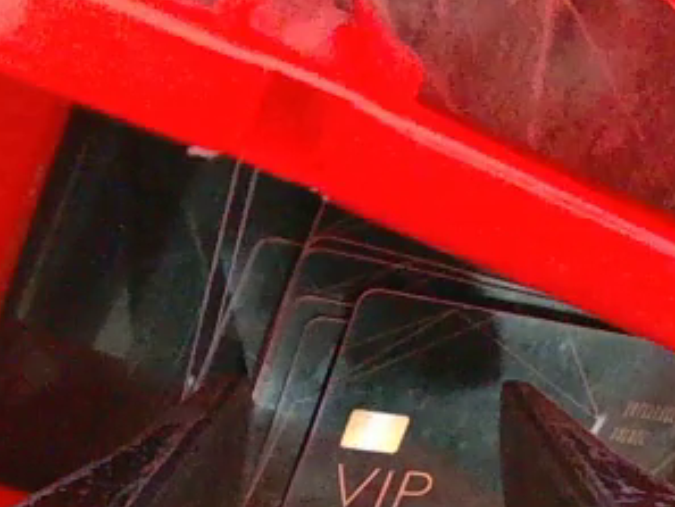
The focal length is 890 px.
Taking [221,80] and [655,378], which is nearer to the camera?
[221,80]

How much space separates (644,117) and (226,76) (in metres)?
0.106

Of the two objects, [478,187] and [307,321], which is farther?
[307,321]

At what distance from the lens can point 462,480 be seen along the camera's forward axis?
17.2cm

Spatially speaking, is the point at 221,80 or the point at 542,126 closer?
the point at 221,80

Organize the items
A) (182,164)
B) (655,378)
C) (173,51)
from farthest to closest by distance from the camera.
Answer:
(655,378) → (182,164) → (173,51)

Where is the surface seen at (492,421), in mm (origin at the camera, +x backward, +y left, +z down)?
(-165, -29, 32)

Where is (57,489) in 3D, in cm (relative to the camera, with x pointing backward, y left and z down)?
(-9.4, 2.9, 2.5)

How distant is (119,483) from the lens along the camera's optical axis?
0.097 m

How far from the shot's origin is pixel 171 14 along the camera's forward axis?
70 millimetres

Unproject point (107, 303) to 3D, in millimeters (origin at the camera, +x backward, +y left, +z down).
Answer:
(-151, 38, 8)

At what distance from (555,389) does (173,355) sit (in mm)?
70

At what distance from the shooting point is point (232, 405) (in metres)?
0.135

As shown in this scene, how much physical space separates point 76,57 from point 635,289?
52mm

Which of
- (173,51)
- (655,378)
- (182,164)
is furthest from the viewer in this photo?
(655,378)

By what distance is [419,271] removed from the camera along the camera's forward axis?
0.491ft

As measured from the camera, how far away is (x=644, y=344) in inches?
6.38

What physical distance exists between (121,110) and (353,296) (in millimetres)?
83

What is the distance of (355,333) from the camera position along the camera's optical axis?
154 millimetres

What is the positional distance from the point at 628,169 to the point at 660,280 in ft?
0.276

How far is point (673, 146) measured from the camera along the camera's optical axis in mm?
158

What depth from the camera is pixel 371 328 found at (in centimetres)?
15.3

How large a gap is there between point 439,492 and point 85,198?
87mm
